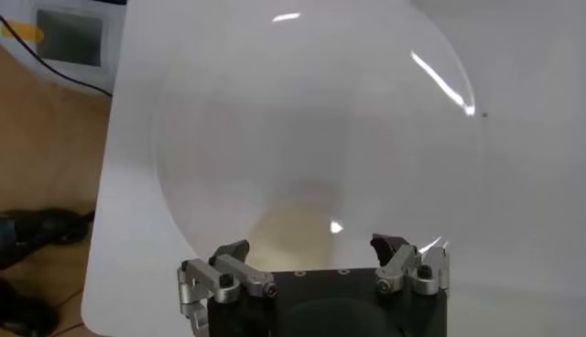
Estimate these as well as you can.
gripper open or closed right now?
It's open, with the two fingers spread apart.
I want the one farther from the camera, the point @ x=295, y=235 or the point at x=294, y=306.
point @ x=295, y=235
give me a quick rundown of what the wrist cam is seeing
A two-fingered gripper is over a white tabletop with a large clear round disc or lid on it. A pale beige round patch shows near the fingers. On the left there's a brown floor with someone's dark shoes, plus a pale item with a dark panel in the top corner.
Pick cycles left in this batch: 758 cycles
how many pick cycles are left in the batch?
There are 758 cycles left in the batch.
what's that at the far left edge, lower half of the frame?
A person's dark shoes
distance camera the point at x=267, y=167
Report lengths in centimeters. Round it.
30
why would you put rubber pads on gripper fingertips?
Rubber adds friction and a bit of give, so parts slip less and are less likely to get scratched.
